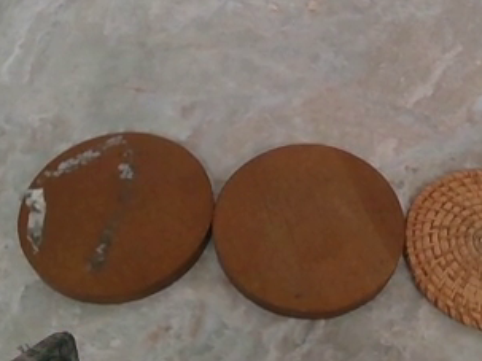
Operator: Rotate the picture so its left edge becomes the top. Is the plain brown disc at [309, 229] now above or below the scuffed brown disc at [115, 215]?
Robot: Below.
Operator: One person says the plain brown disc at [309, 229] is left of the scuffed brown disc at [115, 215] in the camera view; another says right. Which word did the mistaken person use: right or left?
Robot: Left.
